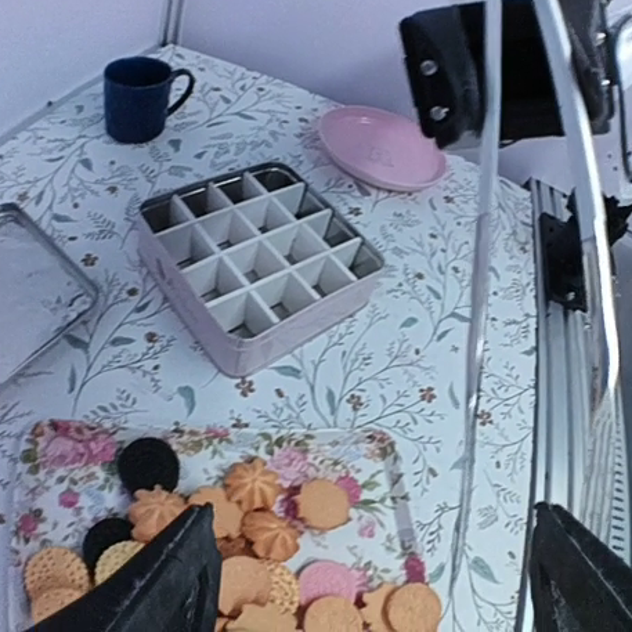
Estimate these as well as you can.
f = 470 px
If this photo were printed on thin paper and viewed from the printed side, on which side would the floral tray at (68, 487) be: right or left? Left.
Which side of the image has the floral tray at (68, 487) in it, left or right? Left.
